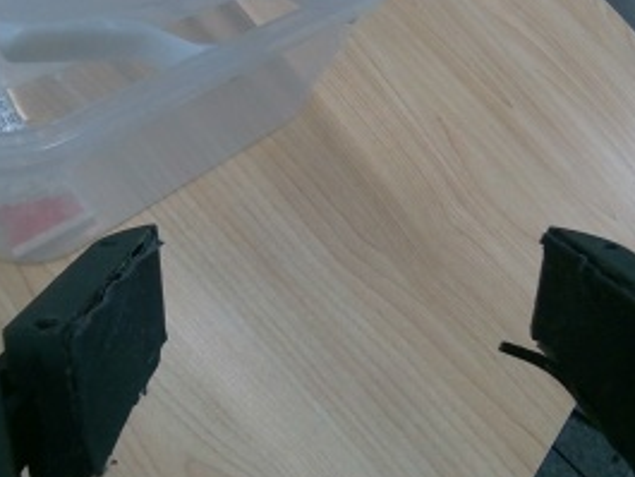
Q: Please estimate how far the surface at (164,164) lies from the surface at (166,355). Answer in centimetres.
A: It's about 8.3 centimetres.
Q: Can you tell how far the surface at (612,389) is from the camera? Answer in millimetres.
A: I'd say 80 millimetres.
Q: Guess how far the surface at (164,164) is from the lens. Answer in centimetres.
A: The depth is 23.0 centimetres.
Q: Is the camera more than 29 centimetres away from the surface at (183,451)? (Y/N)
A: N
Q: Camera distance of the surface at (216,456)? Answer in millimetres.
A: That's 205 millimetres.
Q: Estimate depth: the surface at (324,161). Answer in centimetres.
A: It's roughly 27.2 centimetres from the lens.
